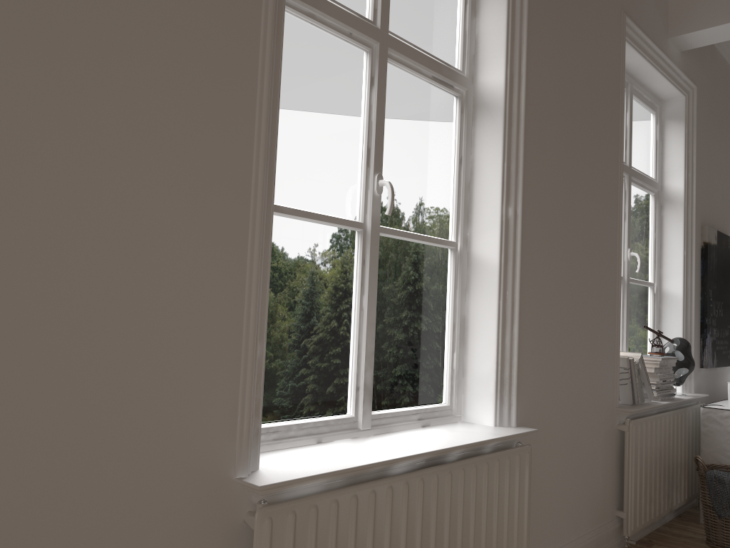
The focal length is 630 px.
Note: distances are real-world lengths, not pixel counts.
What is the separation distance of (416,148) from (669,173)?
249 centimetres

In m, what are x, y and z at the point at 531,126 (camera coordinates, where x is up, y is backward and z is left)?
(0.57, -2.43, -0.64)

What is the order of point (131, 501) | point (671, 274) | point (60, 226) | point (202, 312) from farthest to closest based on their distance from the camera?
point (671, 274) → point (202, 312) → point (131, 501) → point (60, 226)

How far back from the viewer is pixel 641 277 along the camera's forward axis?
385 centimetres

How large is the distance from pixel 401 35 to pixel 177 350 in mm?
1418

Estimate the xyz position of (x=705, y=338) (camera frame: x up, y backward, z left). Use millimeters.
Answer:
(-409, -4004, -2156)

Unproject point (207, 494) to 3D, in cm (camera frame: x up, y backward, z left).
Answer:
(-47, -136, 34)

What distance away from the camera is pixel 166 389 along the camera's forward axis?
1288mm

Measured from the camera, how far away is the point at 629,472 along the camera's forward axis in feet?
9.62

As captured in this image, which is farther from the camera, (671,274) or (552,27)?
(671,274)

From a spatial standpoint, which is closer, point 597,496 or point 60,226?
point 60,226

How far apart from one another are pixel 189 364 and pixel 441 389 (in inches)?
48.1

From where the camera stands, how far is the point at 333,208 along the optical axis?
1935mm

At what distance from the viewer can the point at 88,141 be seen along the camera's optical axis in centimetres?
118

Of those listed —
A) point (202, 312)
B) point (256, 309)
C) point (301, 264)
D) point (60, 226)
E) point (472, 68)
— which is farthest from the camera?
point (472, 68)

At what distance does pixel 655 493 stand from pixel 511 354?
4.89ft

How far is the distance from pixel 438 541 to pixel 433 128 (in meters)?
1.40

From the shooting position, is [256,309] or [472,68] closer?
[256,309]

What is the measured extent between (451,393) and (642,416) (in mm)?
1379

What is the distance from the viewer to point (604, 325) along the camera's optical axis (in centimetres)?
292

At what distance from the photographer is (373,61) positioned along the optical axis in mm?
2053

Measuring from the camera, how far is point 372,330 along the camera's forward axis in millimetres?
2008

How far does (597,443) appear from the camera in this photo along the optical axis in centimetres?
284
